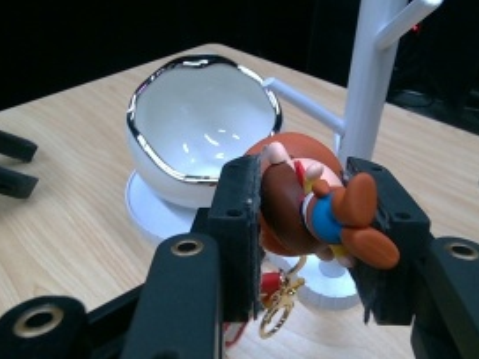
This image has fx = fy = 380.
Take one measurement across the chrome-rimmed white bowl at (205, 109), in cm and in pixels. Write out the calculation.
True span ≈ 12.8 cm
Edge pixels: (143, 179), (246, 68)
Apparent span = sqrt((246 - 143)^2 + (179 - 68)^2) = 151 px
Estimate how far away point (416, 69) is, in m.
1.955
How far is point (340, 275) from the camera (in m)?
0.284
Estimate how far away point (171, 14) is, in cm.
110.7
